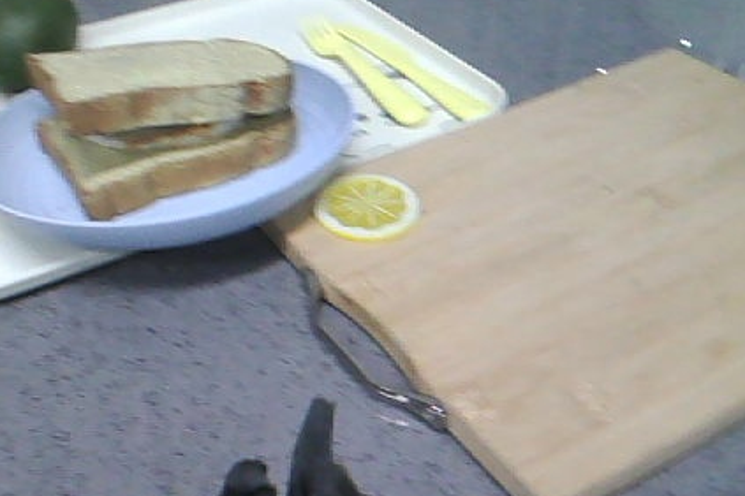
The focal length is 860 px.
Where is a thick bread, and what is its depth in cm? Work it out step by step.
Location: (192, 81)
Endpoints: (46, 96), (291, 71)
Size in the image = √((291 − 46)² + (96 − 71)²) = 246 px
Real size ≈ 13.4 cm
Distance = focal length × real size ÷ size in the image = 860 × 13.4 ÷ 246 = 46.8 cm
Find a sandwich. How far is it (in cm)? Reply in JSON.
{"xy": [157, 120], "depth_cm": 45.5}
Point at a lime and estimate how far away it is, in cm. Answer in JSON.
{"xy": [27, 16], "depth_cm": 57.3}
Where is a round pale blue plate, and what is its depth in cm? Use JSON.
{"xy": [11, 173], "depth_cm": 50.5}
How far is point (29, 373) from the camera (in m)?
0.416
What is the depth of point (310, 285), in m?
0.434
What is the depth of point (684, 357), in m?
0.383
